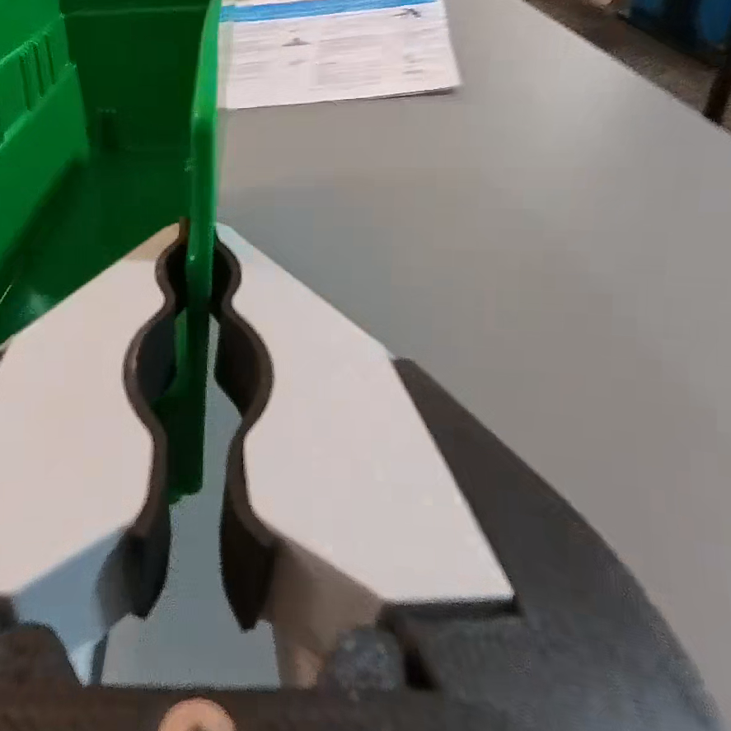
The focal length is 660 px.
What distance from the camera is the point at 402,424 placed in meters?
0.09

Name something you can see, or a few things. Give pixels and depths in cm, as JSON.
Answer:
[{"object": "paper sheet", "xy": [335, 37], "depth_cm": 56.7}, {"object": "grey table", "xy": [610, 306], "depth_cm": 30.1}]

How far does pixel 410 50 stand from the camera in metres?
0.53

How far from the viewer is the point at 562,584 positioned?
7.5cm

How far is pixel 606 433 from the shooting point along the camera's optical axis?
25.4 cm

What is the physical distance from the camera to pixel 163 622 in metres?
0.20

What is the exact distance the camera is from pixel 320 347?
97mm

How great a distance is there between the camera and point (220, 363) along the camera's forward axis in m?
0.11

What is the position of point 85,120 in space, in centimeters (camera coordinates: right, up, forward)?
(-15.2, 13.4, 32.3)

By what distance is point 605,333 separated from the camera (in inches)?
11.41

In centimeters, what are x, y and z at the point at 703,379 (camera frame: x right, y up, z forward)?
(11.2, -0.1, 27.3)
